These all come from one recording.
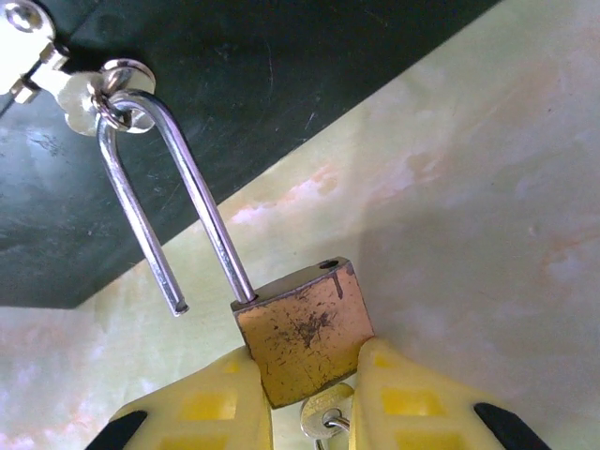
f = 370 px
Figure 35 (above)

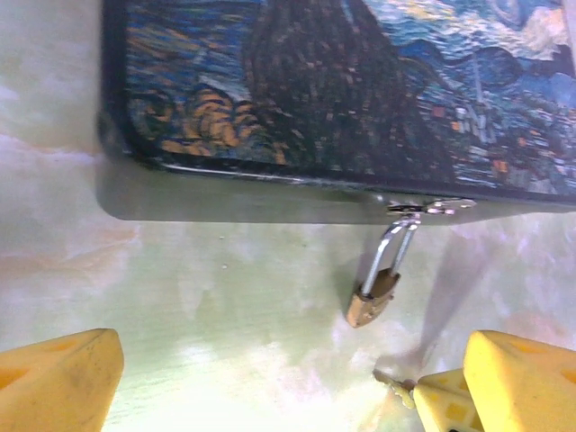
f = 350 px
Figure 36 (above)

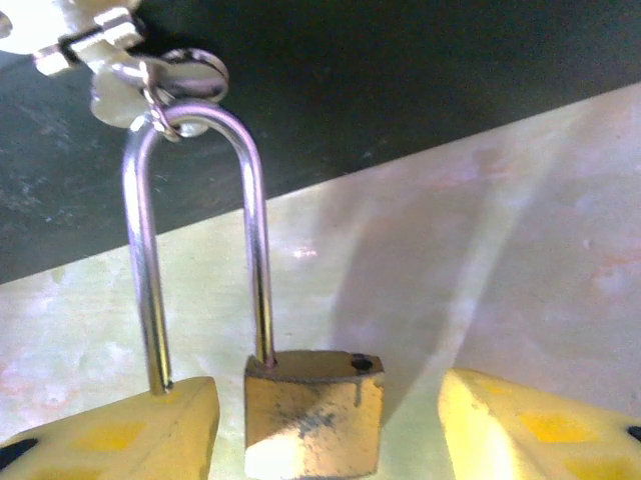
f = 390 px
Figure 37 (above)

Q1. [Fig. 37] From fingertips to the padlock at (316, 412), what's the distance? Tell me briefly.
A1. 14 millimetres away.

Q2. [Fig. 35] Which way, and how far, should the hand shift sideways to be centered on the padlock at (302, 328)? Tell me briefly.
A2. Close to 2 millimetres to the left.

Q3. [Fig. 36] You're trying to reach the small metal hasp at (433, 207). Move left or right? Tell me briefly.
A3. My answer: right.

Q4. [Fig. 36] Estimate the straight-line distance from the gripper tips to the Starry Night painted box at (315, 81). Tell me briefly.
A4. 69 millimetres.

